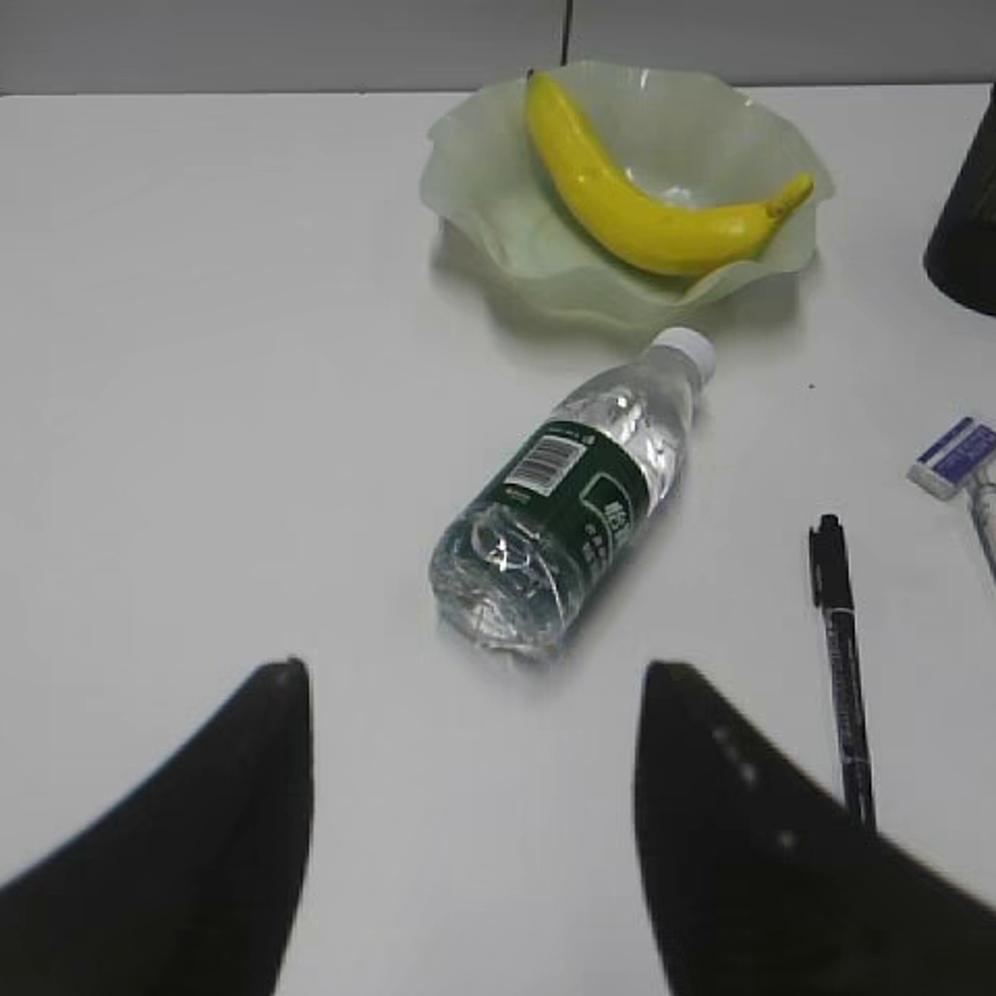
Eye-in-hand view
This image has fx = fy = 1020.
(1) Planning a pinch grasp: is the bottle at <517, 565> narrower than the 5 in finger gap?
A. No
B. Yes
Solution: B
